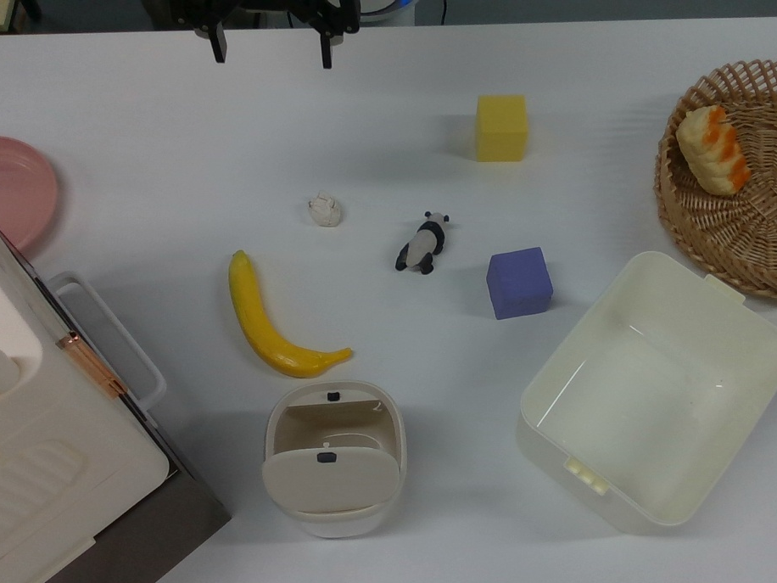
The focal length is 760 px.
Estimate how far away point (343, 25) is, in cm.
61.5
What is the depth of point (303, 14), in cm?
59.9
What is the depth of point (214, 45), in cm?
64.0
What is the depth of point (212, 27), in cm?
62.7
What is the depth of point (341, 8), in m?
0.598
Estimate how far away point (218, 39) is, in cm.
64.0
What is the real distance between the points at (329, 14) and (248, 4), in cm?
6.6
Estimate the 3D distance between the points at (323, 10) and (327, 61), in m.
0.043
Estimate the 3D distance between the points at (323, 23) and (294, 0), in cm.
3.3
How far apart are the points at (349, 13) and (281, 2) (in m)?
0.054
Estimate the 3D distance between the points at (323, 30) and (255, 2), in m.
0.057
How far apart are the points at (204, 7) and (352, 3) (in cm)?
12.5
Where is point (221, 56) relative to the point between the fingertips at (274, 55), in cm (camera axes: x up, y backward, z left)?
-0.4, 1.0, 4.4
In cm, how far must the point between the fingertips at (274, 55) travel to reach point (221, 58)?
4.5
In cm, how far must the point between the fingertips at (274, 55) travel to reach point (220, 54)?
4.5
